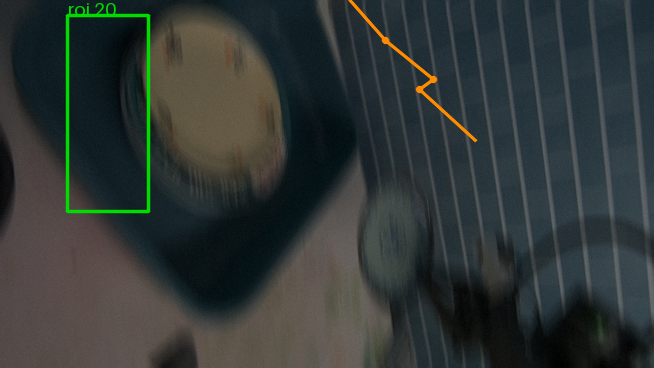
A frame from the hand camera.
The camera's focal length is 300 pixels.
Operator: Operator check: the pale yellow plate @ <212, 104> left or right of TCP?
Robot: left
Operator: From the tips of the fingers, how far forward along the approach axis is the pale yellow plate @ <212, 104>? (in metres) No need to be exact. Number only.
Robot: 0.24
